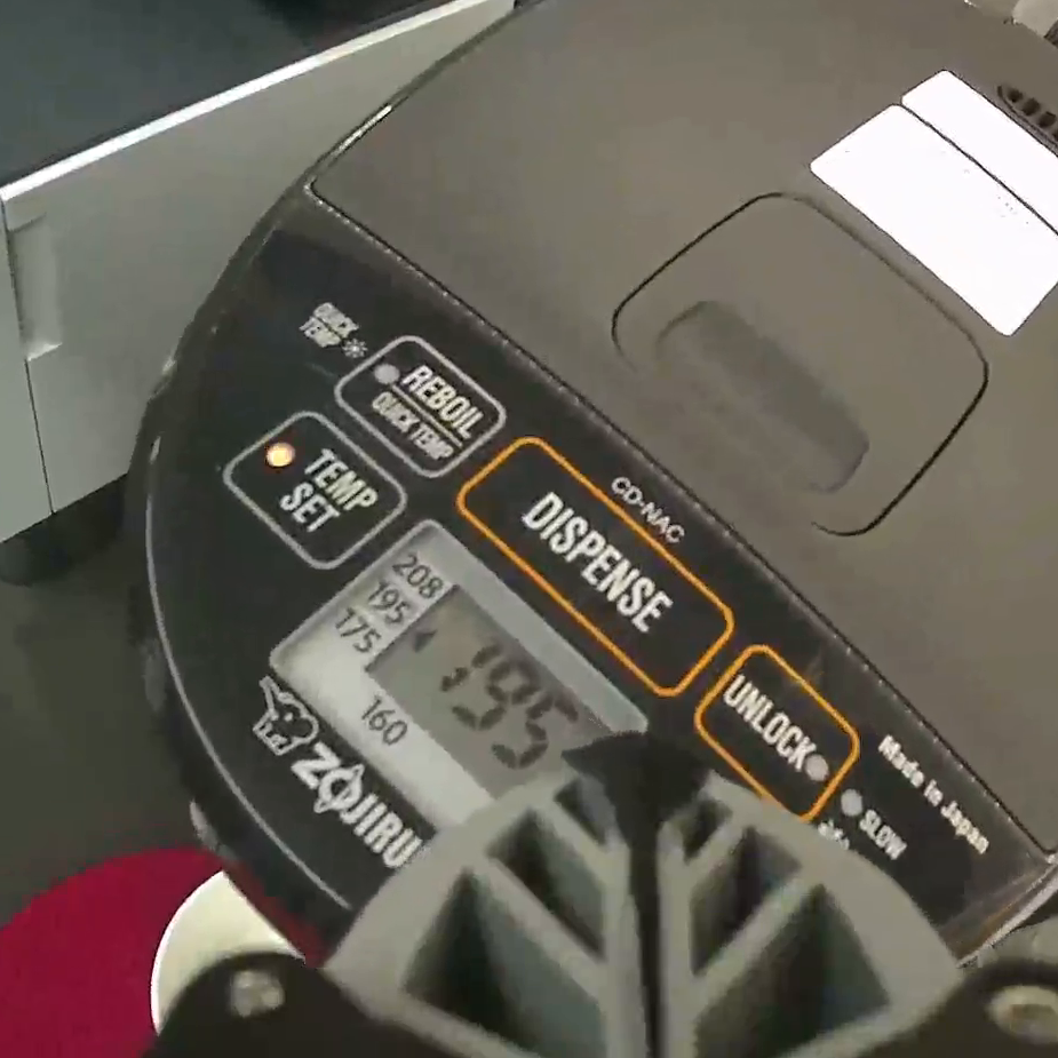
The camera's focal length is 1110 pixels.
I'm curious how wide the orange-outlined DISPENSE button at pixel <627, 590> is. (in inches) The orange-outlined DISPENSE button at pixel <627, 590>: about 0.7 inches.
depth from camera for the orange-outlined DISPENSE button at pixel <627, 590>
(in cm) The camera is 16.4 centimeters from the orange-outlined DISPENSE button at pixel <627, 590>.
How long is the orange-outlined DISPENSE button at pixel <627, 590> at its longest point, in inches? It measures roughly 1.8 inches.
